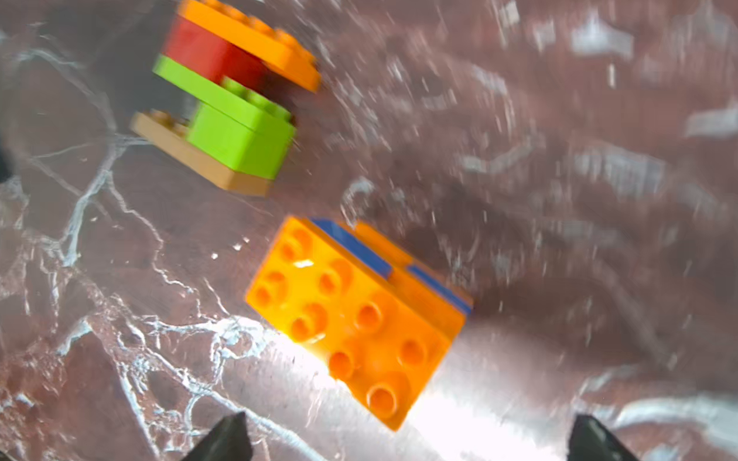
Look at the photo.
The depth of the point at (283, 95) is 21.4 cm.
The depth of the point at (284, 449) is 21.2 cm.
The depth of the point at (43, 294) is 27.4 cm.
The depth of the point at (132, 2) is 25.3 cm.
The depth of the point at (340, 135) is 20.2 cm.
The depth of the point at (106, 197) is 25.7 cm.
